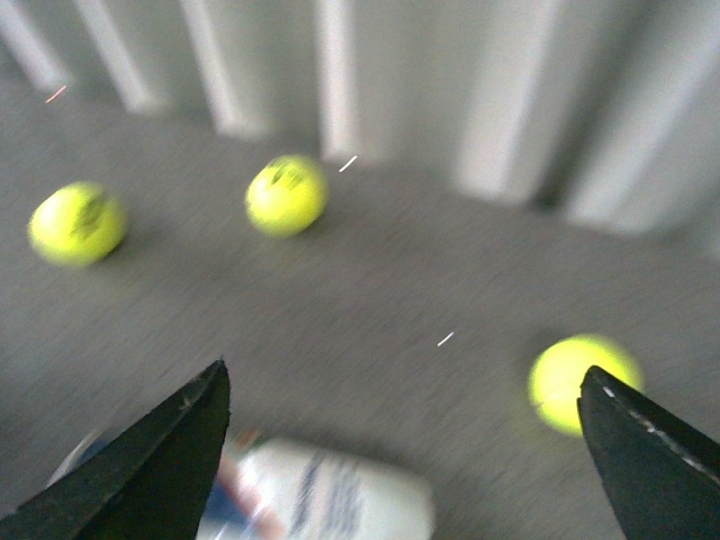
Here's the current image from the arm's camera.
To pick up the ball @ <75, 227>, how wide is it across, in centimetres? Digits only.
6.8
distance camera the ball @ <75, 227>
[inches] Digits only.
15.9
